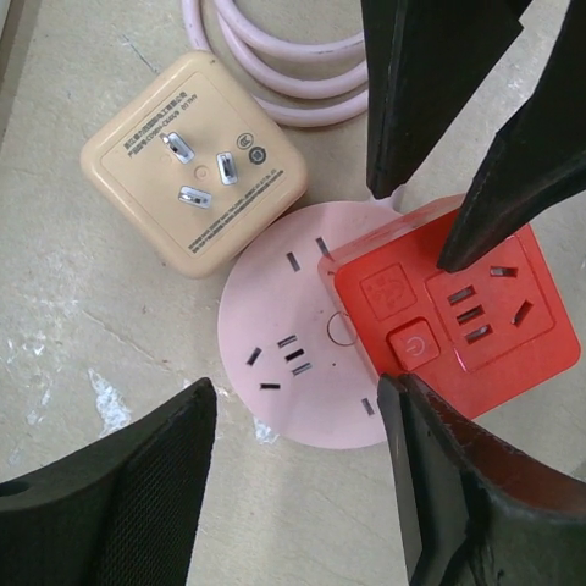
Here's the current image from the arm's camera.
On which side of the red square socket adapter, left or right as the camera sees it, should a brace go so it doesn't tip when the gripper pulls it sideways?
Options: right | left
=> left
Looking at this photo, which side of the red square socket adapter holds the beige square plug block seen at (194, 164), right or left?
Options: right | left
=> left
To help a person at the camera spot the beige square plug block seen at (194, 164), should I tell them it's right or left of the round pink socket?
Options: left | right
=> left
